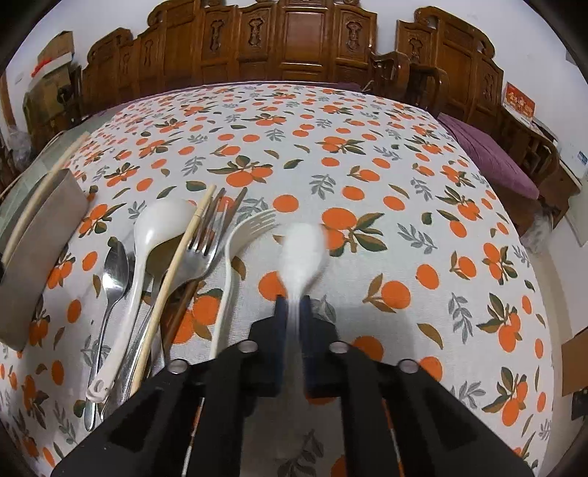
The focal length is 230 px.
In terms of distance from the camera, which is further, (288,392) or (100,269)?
(100,269)

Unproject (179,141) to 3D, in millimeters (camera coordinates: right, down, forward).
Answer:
(-156, -147, 259)

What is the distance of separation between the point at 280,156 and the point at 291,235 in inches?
4.50

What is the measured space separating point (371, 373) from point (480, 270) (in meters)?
0.165

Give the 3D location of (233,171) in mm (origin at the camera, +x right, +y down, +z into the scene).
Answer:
(-58, -76, 210)

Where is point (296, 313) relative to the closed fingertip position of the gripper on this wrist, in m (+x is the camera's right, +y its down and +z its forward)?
(0.001, 0.000, -0.006)

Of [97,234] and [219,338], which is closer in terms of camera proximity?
[219,338]

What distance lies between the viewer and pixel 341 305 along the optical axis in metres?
0.132

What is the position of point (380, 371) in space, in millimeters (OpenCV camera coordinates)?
(33, 46, 71)

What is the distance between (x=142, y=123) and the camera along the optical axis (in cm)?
32.8

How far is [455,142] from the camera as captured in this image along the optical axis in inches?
12.50

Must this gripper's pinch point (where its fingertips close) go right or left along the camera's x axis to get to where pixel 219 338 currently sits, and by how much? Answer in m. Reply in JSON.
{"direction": "left", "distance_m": 0.043}

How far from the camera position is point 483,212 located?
196 mm

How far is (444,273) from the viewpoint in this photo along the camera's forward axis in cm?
14.7

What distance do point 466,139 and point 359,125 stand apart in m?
0.612

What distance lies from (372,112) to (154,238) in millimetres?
405

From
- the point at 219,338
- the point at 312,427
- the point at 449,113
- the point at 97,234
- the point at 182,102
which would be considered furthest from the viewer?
the point at 449,113

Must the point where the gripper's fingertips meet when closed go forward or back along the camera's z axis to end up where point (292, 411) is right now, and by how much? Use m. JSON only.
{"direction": "back", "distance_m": 0.034}

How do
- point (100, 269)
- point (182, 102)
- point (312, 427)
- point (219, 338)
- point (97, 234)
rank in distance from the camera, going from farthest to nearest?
point (182, 102) → point (97, 234) → point (100, 269) → point (219, 338) → point (312, 427)

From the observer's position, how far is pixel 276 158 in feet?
0.740

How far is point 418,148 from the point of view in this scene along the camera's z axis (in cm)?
26.9

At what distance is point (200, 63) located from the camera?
845 millimetres

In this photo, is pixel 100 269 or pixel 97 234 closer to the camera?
pixel 100 269

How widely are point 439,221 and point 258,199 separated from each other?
16.8cm

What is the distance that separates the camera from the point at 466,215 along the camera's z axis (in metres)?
0.190

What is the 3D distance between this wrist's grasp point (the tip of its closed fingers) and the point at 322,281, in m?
0.027

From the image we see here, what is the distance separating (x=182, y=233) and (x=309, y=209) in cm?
9.9
